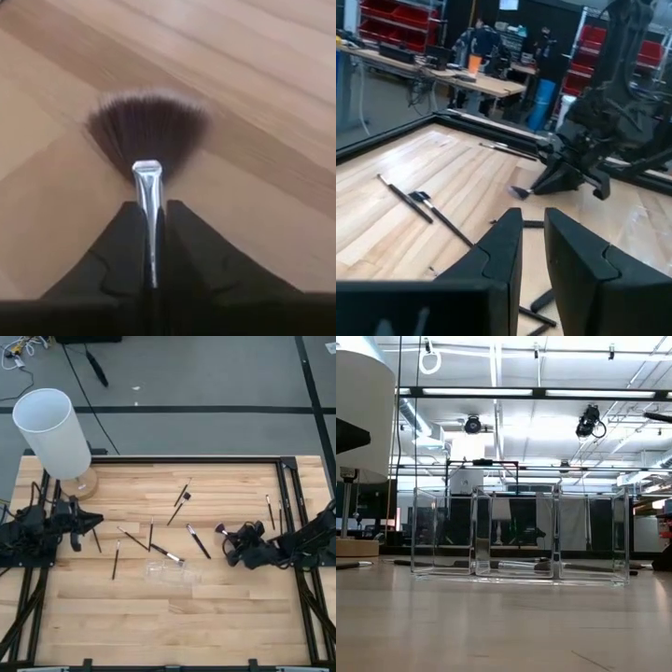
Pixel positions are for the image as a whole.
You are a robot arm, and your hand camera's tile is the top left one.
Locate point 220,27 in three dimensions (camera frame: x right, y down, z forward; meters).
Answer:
(0.020, -0.056, 0.154)

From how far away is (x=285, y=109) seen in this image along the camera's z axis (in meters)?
0.133

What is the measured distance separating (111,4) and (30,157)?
0.083 m

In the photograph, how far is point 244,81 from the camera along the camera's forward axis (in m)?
0.139

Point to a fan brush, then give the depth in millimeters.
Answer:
(144, 134), 123 millimeters

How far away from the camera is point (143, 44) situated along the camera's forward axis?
0.483ft

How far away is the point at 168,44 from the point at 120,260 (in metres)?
0.101

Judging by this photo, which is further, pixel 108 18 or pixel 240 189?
pixel 108 18

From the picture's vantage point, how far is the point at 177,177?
0.117 m

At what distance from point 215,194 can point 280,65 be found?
61mm

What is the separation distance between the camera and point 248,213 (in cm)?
11.1

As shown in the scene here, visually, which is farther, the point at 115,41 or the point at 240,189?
the point at 115,41

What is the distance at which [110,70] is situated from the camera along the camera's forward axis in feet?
0.455

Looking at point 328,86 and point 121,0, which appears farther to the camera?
point 121,0

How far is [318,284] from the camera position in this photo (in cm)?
10.2

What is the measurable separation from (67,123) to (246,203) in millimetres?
61

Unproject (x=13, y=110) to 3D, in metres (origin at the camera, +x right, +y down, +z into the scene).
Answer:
(-0.053, -0.020, 0.125)

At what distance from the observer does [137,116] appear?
12.6 cm
